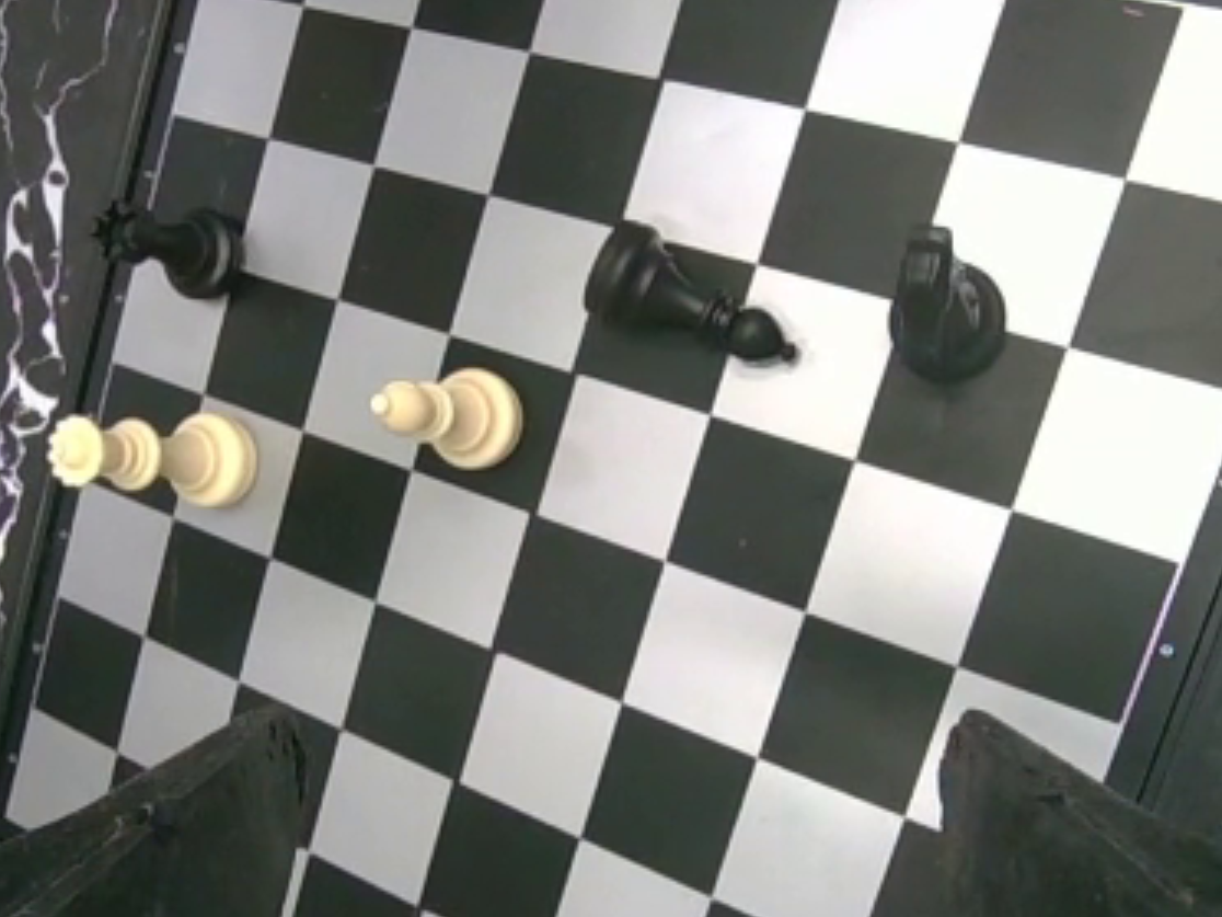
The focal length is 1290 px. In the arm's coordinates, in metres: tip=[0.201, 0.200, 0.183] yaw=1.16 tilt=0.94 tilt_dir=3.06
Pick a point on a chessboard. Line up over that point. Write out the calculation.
Chessboard: pixel (629, 685)
Going straight down, the gripper lands at: (888, 667)
Error right in the image ≈ -0.062 m
Error up in the image ≈ -0.006 m
Image right, in the arm's axes = (cos(yaw), sin(yaw)) = (cos(1.16), sin(1.16)) = (0.399, 0.917)
Image up, in the arm's axes = (-sin(yaw), cos(yaw)) = (-0.917, 0.399)
Move = error right × image right + error up × image up = -0.062 × (0.399, 0.917) + (-0.006) × (-0.917, 0.399) = (-0.019, -0.059) m
Goal = tip + move = (0.201, 0.200) + (-0.019, -0.059) = (0.182, 0.141) m
Distance to move = √((-0.019)² + (-0.059)²) = 0.062 m
Lined up already (within 0.02 m)? 0.062 ≥ 0.02, so no
